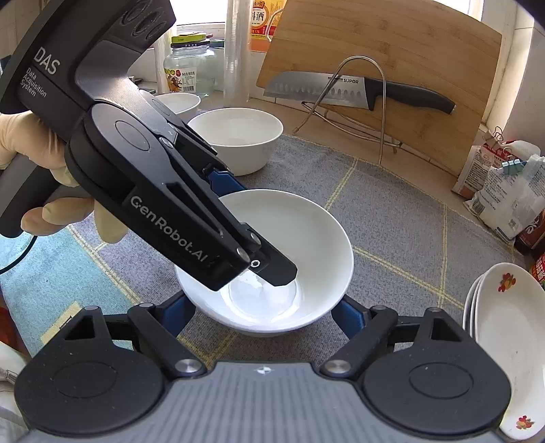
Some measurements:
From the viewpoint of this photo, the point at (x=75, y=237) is 8 in away.
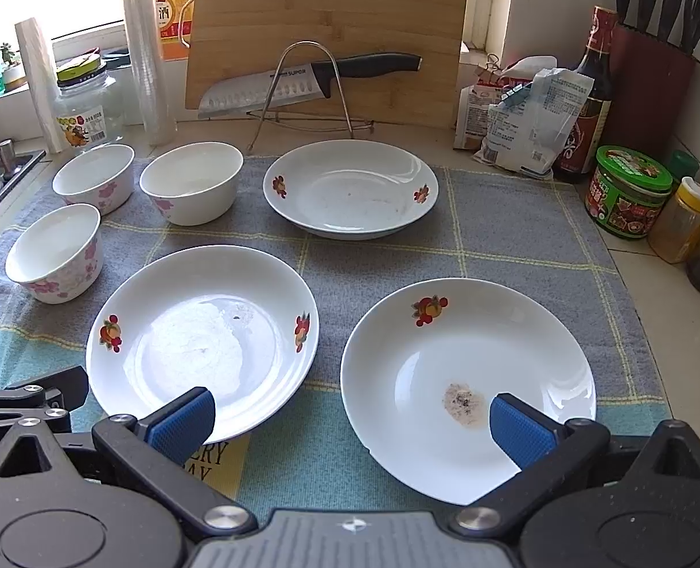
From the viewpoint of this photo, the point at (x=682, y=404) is 11 in away.
